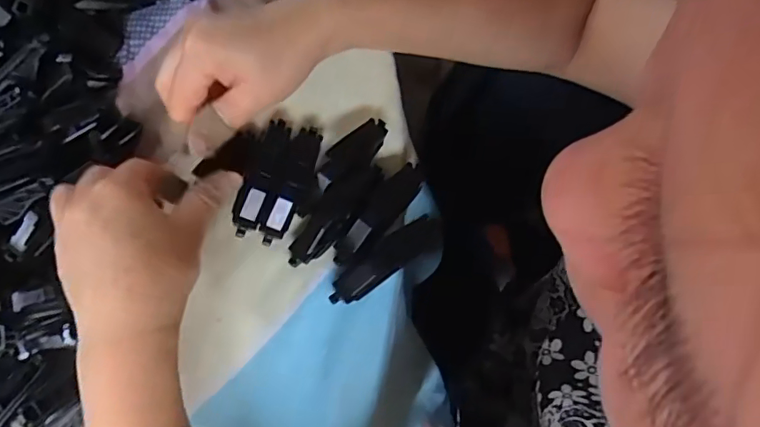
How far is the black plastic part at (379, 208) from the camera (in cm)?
33.6
